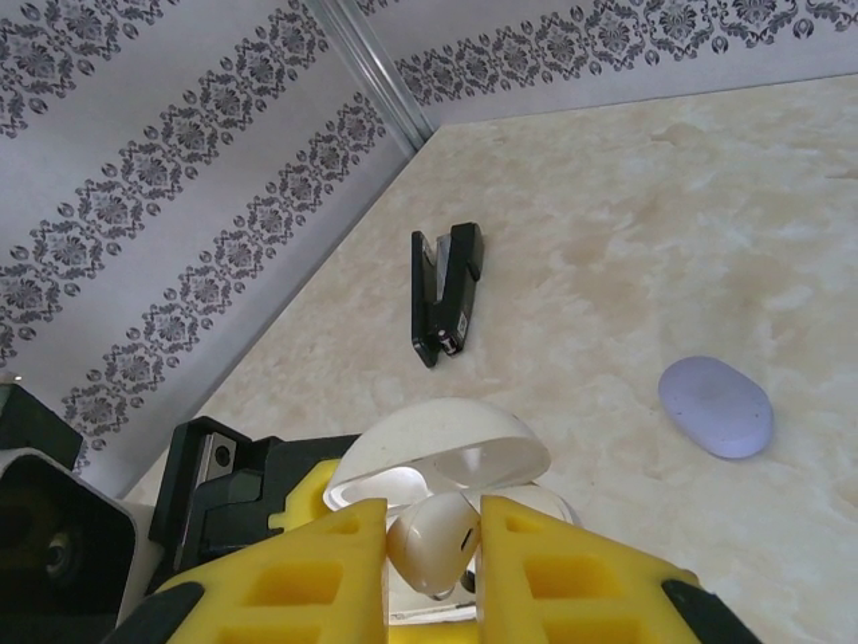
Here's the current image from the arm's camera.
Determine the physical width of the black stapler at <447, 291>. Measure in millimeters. Roughly 56 mm
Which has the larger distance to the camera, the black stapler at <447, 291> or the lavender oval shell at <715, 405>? The black stapler
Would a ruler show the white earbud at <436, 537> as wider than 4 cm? Nope
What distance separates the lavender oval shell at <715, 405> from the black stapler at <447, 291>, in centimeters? Roughly 23.5 cm
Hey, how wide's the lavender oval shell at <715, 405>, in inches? Roughly 1.7 in
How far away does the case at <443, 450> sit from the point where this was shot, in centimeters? Roughly 10.2 cm
